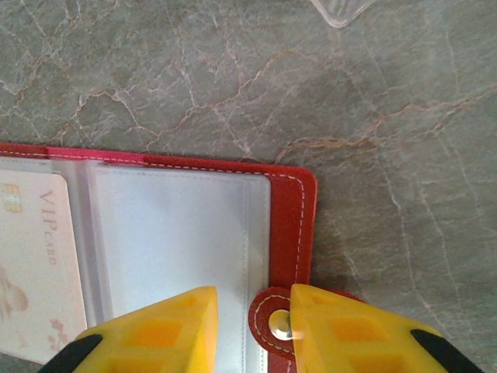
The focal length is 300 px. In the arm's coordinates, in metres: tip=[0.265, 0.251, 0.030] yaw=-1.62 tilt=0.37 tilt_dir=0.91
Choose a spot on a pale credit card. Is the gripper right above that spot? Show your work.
Pale credit card: at (42, 307)
Spot straight below the gripper: (263, 277)
Gap right in the image ≈ -0.094 m
Gap up in the image ≈ -0.025 m
Image right, in the arm's axes = (cos(yaw), sin(yaw)) = (cos(-1.62), sin(-1.62)) = (-0.049, -0.999)
Image up, in the arm's axes = (-sin(yaw), cos(yaw)) = (0.999, -0.049)
Move = gap right · image right + gap up · image up = -0.094 · (-0.049, -0.999) + (-0.025) · (0.999, -0.049) = (-0.020, 0.095) m
New position = tip + move = (0.265, 0.251) + (-0.020, 0.095) = (0.245, 0.346) m
Length of the move = √((-0.020)² + 0.095²) = 0.097 m
Lined up (within 0.02 m)? 0.097 ≥ 0.02, so no
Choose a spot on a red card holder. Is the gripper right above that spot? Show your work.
Red card holder: at (293, 186)
Spot straight below the gripper: (263, 277)
Gap right in the image ≈ 0.010 m
Gap up in the image ≈ 0.034 m
Image right, in the arm's axes = (cos(yaw), sin(yaw)) = (cos(-1.62), sin(-1.62)) = (-0.049, -0.999)
Image up, in the arm's axes = (-sin(yaw), cos(yaw)) = (0.999, -0.049)
Move = gap right · image right + gap up · image up = 0.010 · (-0.049, -0.999) + 0.034 · (0.999, -0.049) = (0.033, -0.012) m
New position = tip + move = (0.265, 0.251) + (0.033, -0.012) = (0.298, 0.239) m
Length of the move = √(0.033² + (-0.012)²) = 0.035 m
Lined up (within 0.02 m)? 0.035 ≥ 0.02, so no
